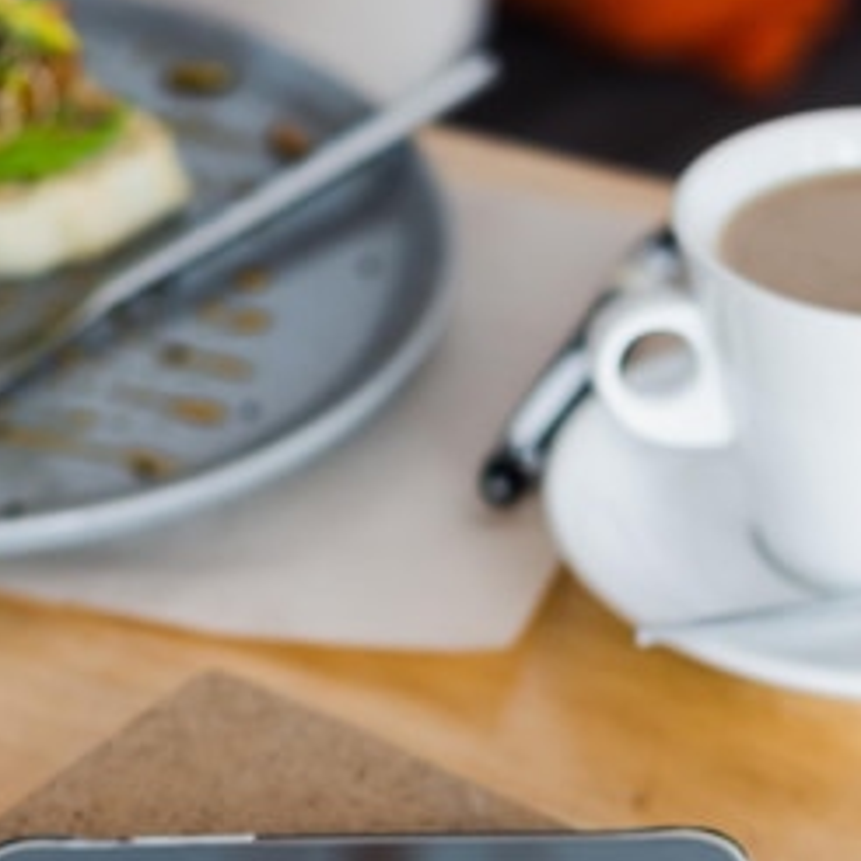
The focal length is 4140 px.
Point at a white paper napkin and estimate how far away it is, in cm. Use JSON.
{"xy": [379, 481], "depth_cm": 98.8}
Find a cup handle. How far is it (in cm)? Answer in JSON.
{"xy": [677, 400], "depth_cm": 92.0}
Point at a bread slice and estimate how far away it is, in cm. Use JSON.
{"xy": [43, 208], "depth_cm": 103.5}
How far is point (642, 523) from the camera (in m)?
0.943
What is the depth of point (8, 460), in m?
0.962
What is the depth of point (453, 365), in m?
1.035
